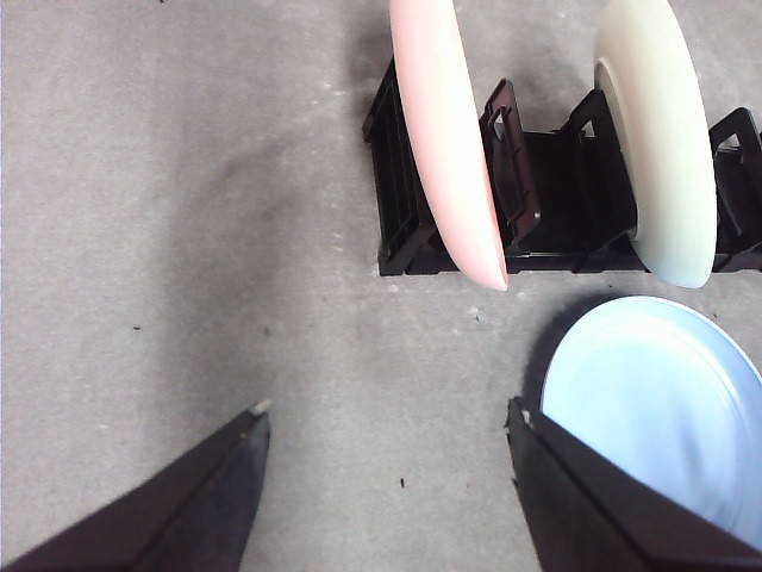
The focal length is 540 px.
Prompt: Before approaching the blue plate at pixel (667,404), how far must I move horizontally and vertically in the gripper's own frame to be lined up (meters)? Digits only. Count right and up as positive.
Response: (0.202, -0.150)

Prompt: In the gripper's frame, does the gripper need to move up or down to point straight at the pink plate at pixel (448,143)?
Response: up

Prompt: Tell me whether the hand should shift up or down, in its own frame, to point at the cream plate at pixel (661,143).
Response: up

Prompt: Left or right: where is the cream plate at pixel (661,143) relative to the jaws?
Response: right

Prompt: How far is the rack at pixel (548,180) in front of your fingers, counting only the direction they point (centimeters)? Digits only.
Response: 31.9

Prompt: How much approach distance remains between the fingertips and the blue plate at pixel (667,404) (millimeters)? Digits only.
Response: 238

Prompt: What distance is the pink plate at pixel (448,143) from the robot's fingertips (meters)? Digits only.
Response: 0.152

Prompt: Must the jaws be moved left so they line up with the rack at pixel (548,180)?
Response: nope

